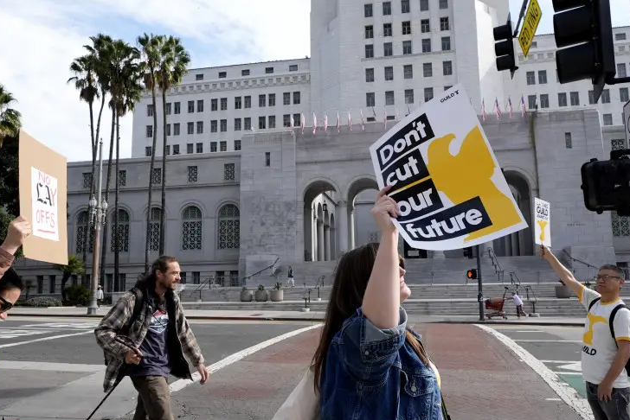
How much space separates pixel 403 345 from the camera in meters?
2.00

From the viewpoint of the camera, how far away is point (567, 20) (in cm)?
513

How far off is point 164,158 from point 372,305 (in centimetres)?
3959

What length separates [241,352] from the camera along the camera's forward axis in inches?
509

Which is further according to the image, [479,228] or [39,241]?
[39,241]

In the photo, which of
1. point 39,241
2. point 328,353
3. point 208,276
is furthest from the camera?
point 208,276

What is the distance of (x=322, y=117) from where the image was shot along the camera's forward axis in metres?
67.4

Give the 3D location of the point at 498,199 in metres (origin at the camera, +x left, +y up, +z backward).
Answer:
(-1.17, 0.07, -3.41)

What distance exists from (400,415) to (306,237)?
43.7 meters

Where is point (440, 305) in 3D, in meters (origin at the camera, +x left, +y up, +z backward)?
(-6.49, -4.95, -27.72)

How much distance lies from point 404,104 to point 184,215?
1097 inches

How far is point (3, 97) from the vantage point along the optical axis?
95.5 ft

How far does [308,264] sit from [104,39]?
67.7ft

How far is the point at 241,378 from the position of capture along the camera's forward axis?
990 cm

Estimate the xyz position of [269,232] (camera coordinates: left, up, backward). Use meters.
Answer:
(3.54, -1.73, -42.45)

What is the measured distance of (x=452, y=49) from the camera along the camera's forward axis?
2401 inches

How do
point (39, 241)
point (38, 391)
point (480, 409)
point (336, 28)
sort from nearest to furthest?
point (39, 241), point (480, 409), point (38, 391), point (336, 28)

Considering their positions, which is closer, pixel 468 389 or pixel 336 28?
pixel 468 389

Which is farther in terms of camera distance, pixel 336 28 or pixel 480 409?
pixel 336 28

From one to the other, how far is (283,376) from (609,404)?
655 cm

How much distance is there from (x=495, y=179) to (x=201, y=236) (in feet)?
152

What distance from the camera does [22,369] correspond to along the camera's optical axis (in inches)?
430

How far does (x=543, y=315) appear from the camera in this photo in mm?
24737
